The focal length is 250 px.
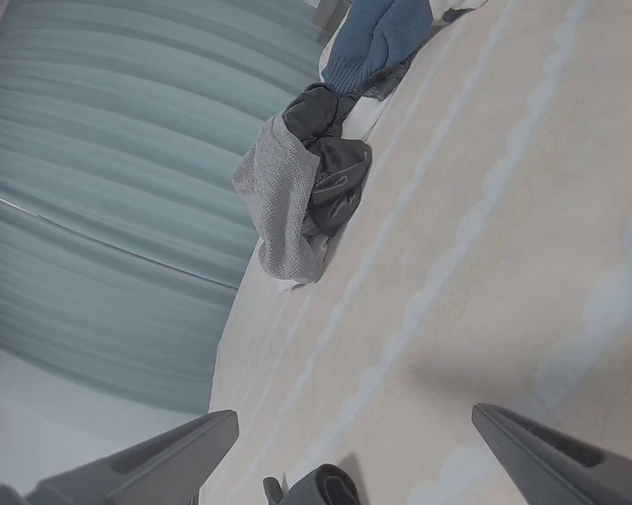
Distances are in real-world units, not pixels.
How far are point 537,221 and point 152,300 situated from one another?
1.981m

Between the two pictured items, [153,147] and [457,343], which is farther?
[153,147]

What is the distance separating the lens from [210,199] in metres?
1.434

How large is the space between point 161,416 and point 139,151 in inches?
90.95

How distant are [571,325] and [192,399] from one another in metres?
2.698

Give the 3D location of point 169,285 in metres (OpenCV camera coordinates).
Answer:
(-0.976, 0.196, 1.584)

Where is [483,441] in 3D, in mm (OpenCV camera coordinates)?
(63, 71, 68)

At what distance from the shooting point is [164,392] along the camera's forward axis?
195.3cm

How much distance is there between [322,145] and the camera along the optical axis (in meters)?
0.308

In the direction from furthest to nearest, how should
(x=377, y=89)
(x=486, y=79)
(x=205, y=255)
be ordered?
(x=205, y=255) → (x=377, y=89) → (x=486, y=79)

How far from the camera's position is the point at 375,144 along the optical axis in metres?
0.290

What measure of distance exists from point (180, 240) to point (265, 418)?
1.450m

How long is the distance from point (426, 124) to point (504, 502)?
24.9 cm

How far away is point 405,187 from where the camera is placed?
0.192 meters

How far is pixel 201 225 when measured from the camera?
1.480 metres

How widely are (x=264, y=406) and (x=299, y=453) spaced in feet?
0.477

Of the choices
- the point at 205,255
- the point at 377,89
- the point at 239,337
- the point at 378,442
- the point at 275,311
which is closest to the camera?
the point at 378,442

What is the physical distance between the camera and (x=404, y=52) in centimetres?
27.6

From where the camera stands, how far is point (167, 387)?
1.933 metres

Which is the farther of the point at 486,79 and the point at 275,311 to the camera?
the point at 275,311

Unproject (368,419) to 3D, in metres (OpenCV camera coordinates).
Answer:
(0.030, 0.100, 0.131)

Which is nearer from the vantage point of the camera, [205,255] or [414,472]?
[414,472]

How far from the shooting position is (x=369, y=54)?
28.9cm
